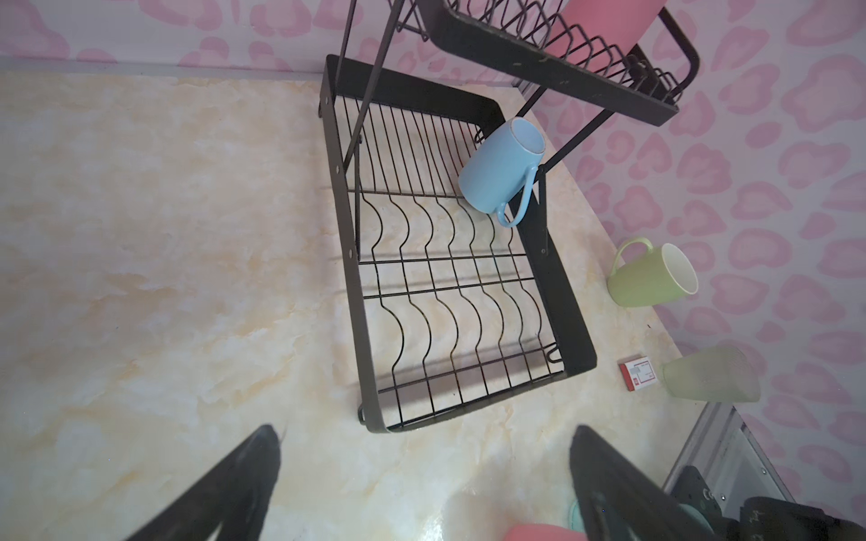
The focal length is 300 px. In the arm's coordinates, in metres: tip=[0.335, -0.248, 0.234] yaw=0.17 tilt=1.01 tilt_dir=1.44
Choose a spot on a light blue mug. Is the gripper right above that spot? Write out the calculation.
Light blue mug: pixel (500, 170)
Spot straight below the gripper: (318, 438)
Offset right in the picture ~ 0.169 m
Offset up in the picture ~ 0.288 m
Picture right, in the arm's axes = (cos(yaw), sin(yaw)) = (cos(0.17), sin(0.17)) = (0.986, 0.169)
Picture up, in the arm's axes = (-sin(yaw), cos(yaw)) = (-0.169, 0.986)
Move = offset right * picture right + offset up * picture up = 0.169 * (0.986, 0.169) + 0.288 * (-0.169, 0.986) = (0.118, 0.313) m
Target = tip + move = (0.335, -0.248) + (0.118, 0.313) = (0.453, 0.065) m
Distance to move = sqrt(0.118**2 + 0.313**2) = 0.335 m
Lined up (within 0.02 m)? 0.335 >= 0.02, so no
